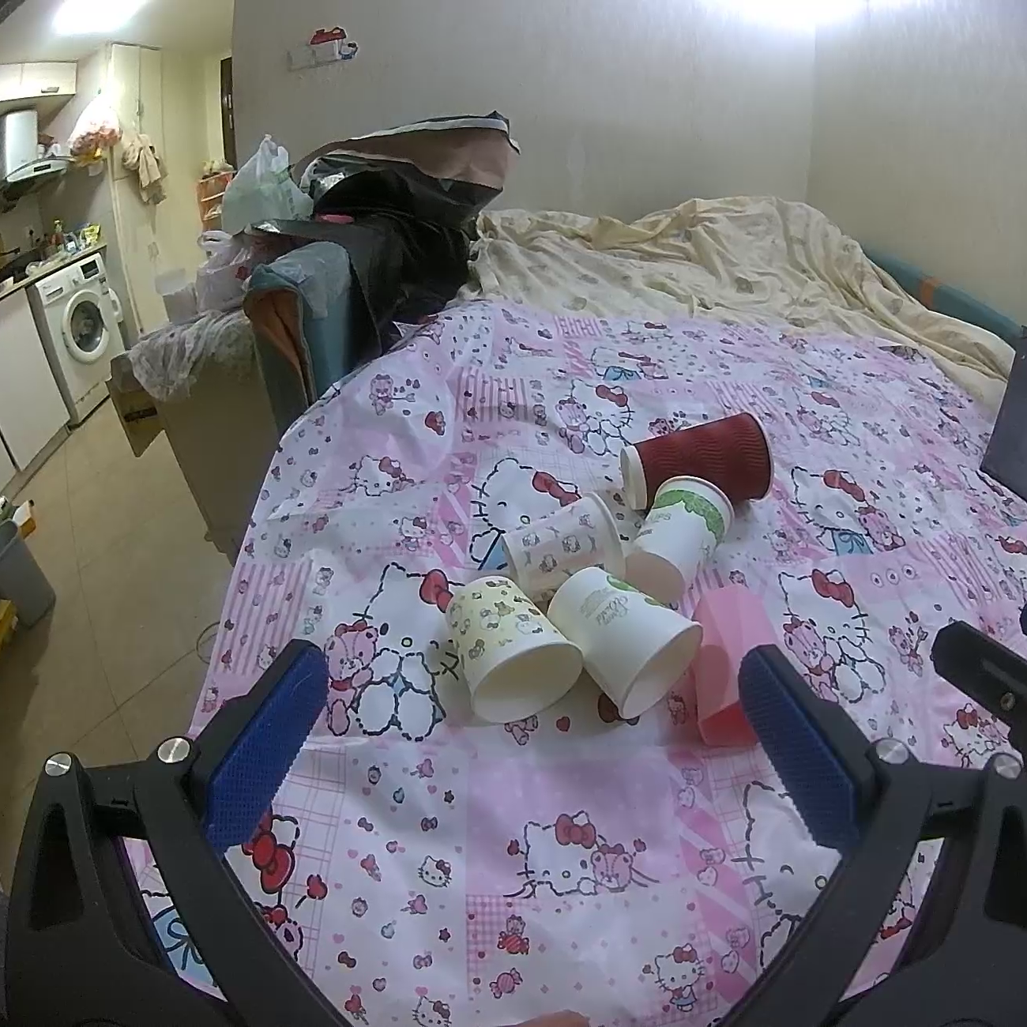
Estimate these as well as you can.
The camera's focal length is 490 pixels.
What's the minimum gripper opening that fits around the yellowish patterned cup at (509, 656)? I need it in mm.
Something like 60 mm.
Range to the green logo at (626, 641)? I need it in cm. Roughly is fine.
About 26 cm.
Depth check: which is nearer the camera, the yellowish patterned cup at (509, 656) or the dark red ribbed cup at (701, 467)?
the yellowish patterned cup
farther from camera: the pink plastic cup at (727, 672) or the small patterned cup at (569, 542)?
I'd go with the small patterned cup.
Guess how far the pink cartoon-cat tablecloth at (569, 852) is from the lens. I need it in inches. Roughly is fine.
9 in from the camera.
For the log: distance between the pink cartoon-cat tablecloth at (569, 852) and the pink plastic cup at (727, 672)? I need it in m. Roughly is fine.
roughly 0.14 m
